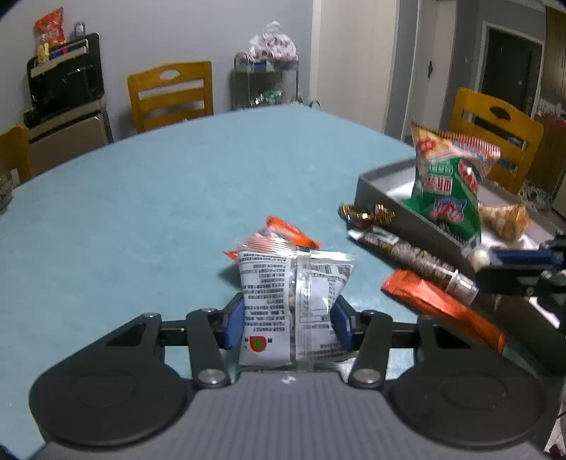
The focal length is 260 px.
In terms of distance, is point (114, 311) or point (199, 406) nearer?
point (199, 406)

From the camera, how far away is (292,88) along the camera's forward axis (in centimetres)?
143.1

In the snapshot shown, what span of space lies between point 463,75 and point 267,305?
4279 mm

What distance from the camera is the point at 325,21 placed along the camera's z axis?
1.441m

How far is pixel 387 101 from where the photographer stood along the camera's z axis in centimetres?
209.8

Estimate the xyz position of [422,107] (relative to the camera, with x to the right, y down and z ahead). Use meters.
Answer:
(1.782, -1.744, 2.885)

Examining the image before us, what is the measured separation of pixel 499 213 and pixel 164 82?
1.370m

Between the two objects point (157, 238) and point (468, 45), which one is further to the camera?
point (468, 45)

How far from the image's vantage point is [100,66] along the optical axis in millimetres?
833

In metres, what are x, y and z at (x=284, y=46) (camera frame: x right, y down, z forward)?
(-0.020, -1.014, 1.133)

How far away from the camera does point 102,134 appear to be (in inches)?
32.19

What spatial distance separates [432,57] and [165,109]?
327.6 centimetres

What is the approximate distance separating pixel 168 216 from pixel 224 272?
115 millimetres

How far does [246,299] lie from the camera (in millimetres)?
146

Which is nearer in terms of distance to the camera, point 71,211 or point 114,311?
point 114,311

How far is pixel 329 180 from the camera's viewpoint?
340mm

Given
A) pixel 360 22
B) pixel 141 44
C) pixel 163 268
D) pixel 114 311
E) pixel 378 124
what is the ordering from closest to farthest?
pixel 114 311
pixel 163 268
pixel 141 44
pixel 360 22
pixel 378 124

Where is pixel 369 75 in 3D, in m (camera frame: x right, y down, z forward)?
(0.755, -1.513, 2.038)

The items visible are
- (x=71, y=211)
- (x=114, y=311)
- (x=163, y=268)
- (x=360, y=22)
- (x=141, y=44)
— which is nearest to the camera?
(x=114, y=311)

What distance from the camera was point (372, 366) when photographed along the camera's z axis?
6.3cm

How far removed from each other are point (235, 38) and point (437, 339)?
1.648m

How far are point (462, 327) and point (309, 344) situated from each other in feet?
0.418

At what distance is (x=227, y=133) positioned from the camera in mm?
486
